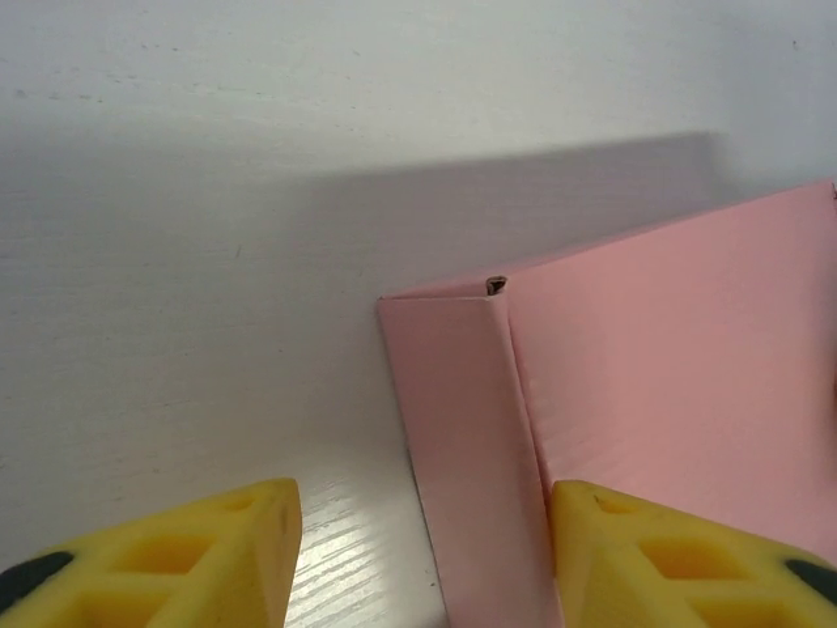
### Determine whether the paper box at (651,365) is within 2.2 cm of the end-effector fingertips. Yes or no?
no

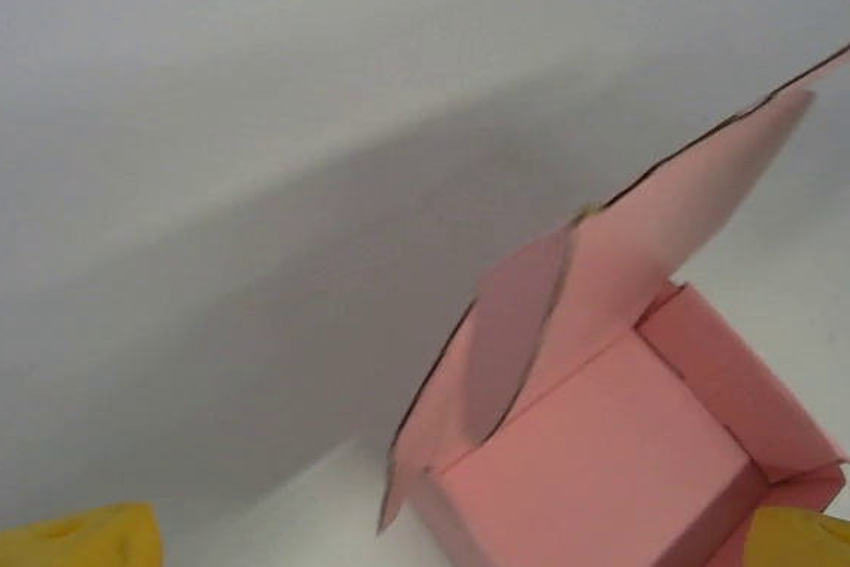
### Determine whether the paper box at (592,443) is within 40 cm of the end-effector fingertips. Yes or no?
yes

